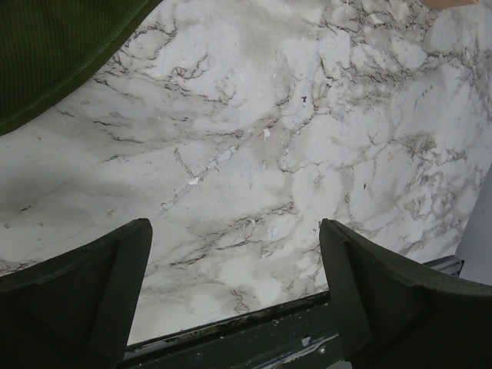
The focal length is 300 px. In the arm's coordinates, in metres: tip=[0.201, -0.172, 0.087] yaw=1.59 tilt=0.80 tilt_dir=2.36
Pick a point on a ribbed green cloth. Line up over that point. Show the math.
Ribbed green cloth: at (55, 41)
Going straight down, the gripper lands at: (172, 184)
Gap right in the picture ≈ -0.054 m
Gap up in the picture ≈ 0.086 m
Picture right, in the arm's axes = (cos(yaw), sin(yaw)) = (cos(1.59), sin(1.59)) = (-0.019, 1.000)
Picture up, in the arm's axes = (-sin(yaw), cos(yaw)) = (-1.000, -0.019)
Move = gap right × picture right + gap up × picture up = -0.054 × (-0.019, 1.000) + 0.086 × (-1.000, -0.019) = (-0.085, -0.056) m
Target = tip + move = (0.201, -0.172) + (-0.085, -0.056) = (0.116, -0.228) m
Distance to move = √((-0.085)² + (-0.056)²) = 0.102 m
Lined up before the move (within 0.02 m)? 0.102 ≥ 0.02, so no
